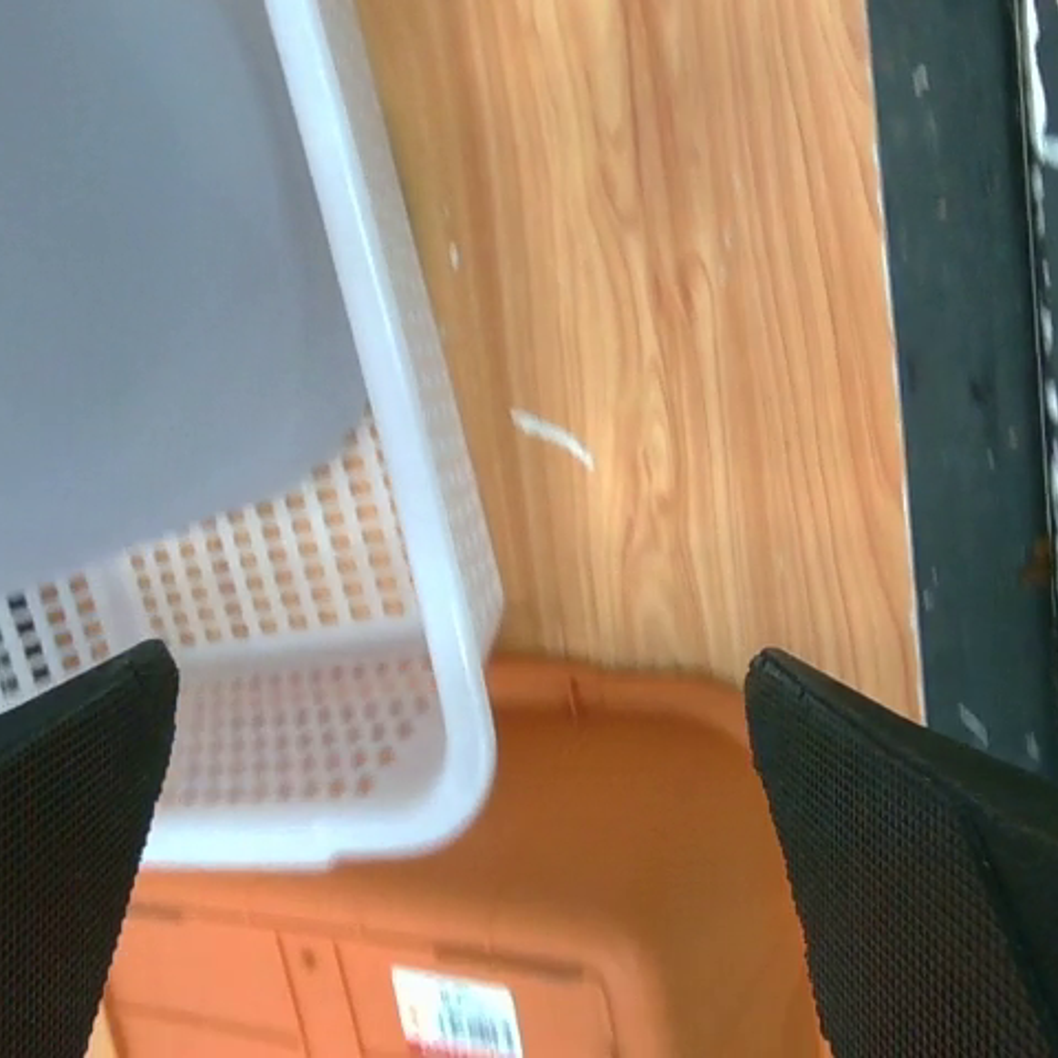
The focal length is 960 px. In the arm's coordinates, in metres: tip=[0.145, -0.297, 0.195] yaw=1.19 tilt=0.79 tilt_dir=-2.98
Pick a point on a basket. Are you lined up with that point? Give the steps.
Basket: at (318, 600)
Where the gripper would land if it went straight down: (728, 491)
Error right in the image ≈ -0.161 m
Error up in the image ≈ -0.060 m
Image right, in the arm's axes = (cos(yaw), sin(yaw)) = (cos(1.19), sin(1.19)) = (0.372, 0.928)
Image up, in the arm's axes = (-sin(yaw), cos(yaw)) = (-0.928, 0.372)
Move = error right × image right + error up × image up = -0.161 × (0.372, 0.928) + (-0.060) × (-0.928, 0.372) = (-0.004, -0.172) m
New position = tip + move = (0.145, -0.297) + (-0.004, -0.172) = (0.141, -0.469) m
Length of the move = √((-0.004)² + (-0.172)²) = 0.172 m
Lined up (within 0.02 m)? 0.172 ≥ 0.02, so no
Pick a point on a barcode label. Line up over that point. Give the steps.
Barcode label: at (455, 1012)
Where the gripper would land if it went straight down: (728, 491)
Error right in the image ≈ -0.043 m
Error up in the image ≈ -0.141 m
Image right, in the arm's axes = (cos(yaw), sin(yaw)) = (cos(1.19), sin(1.19)) = (0.372, 0.928)
Image up, in the arm's axes = (-sin(yaw), cos(yaw)) = (-0.928, 0.372)
Move = error right × image right + error up × image up = -0.043 × (0.372, 0.928) + (-0.141) × (-0.928, 0.372) = (0.115, -0.092) m
New position = tip + move = (0.145, -0.297) + (0.115, -0.092) = (0.260, -0.389) m
Length of the move = √(0.115² + (-0.092)²) = 0.147 m
Lined up before moving (within 0.02 m)? 0.147 ≥ 0.02, so no
